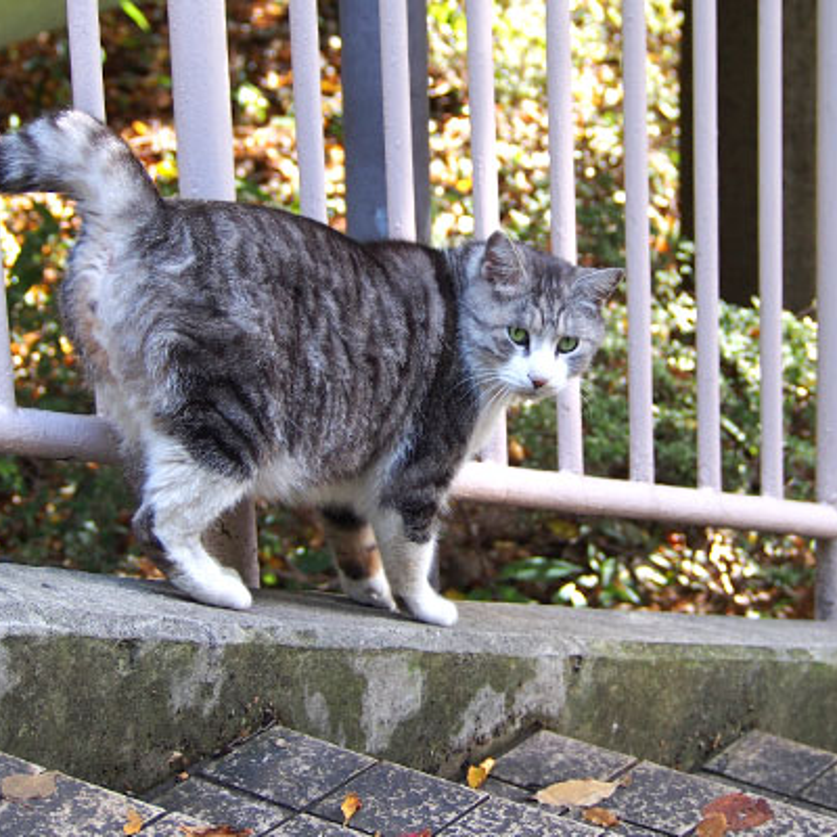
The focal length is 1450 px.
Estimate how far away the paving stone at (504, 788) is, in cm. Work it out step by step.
Edges: (485, 783), (529, 799)
Physical size ≈ 7.7 cm
Size in pixels = √((529 − 485)² + (799 − 783)²) = 47 px
Depth = focal length × physical size / size in pixels = 1450 × 7.7 / 47 = 237.6 cm
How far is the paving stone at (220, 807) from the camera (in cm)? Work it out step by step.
Edges: (164, 787), (277, 826)
Physical size ≈ 15.8 cm
Size in pixels = √((277 − 164)² + (826 − 787)²) = 120 px
Depth = focal length × physical size / size in pixels = 1450 × 15.8 / 120 = 190.9 cm
